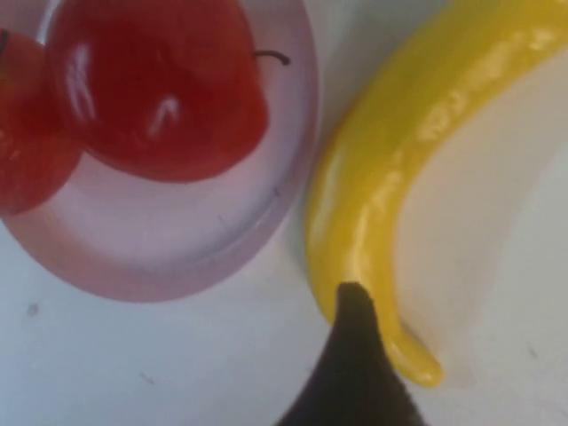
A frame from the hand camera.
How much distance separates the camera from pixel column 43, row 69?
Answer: 7.8 in.
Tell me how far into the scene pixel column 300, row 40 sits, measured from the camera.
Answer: 8.7 in.
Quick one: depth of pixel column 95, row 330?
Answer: 10.6 in.
